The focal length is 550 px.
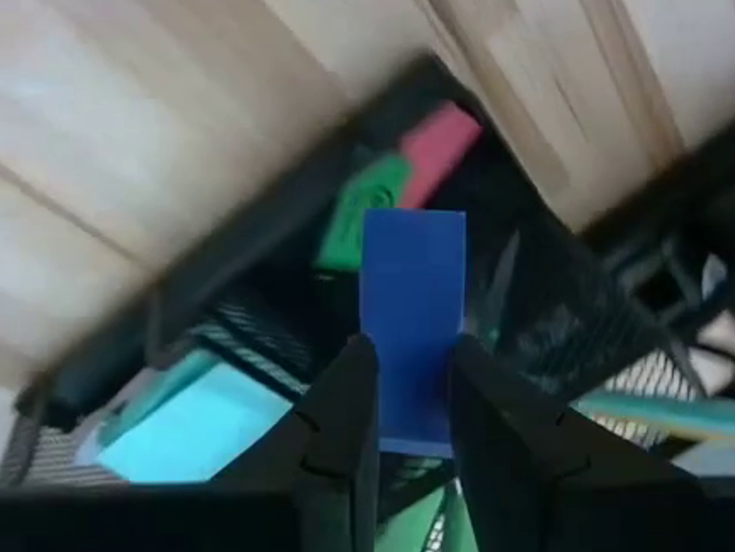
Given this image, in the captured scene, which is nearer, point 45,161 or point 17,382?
point 45,161

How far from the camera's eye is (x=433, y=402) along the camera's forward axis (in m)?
0.102

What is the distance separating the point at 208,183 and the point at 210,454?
10.0 centimetres

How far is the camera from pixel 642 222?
221 millimetres

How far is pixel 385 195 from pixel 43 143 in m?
0.106

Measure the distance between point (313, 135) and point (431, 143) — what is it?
0.039 m

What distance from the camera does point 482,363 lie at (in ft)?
0.302

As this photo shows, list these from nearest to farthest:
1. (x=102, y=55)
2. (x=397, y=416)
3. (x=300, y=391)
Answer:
(x=397, y=416) → (x=102, y=55) → (x=300, y=391)

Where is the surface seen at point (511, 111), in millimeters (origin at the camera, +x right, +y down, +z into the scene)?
(50, -58, 192)

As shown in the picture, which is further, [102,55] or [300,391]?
[300,391]

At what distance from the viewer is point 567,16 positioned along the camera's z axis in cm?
17.5

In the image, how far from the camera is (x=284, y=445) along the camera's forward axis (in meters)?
0.066

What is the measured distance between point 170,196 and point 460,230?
11.9 cm

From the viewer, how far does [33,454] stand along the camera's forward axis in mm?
196

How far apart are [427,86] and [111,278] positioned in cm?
12.9

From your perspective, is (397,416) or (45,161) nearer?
(397,416)

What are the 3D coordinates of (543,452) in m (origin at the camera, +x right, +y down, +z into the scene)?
(0.020, 0.020, 0.064)

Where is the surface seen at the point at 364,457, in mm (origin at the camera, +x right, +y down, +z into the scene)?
(0, 23, 72)

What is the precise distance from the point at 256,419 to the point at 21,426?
0.087 meters

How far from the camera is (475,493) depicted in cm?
8.7

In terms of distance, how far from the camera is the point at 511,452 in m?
0.071

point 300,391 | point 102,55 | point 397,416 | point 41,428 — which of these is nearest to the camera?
point 397,416

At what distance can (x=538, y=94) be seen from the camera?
190mm
